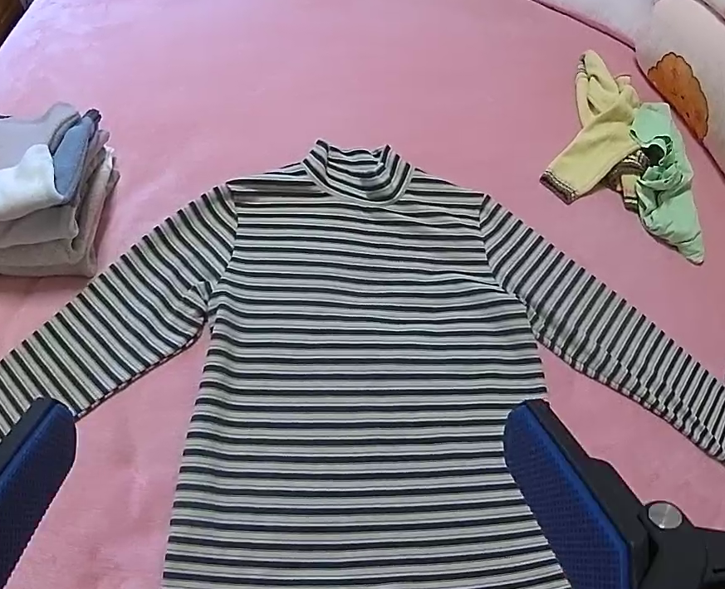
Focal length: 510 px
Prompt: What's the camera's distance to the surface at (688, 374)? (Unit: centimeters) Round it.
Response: I'd estimate 59 cm.

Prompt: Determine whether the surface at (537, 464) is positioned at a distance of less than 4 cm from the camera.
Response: Nope

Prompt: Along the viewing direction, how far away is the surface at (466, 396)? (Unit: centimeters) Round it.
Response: About 55 cm.

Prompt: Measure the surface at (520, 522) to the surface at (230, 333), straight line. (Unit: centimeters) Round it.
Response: About 37 cm.

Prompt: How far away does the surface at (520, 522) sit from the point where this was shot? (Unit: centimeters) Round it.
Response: Around 47 cm.

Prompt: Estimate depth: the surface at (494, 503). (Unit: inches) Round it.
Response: Close to 19 in.

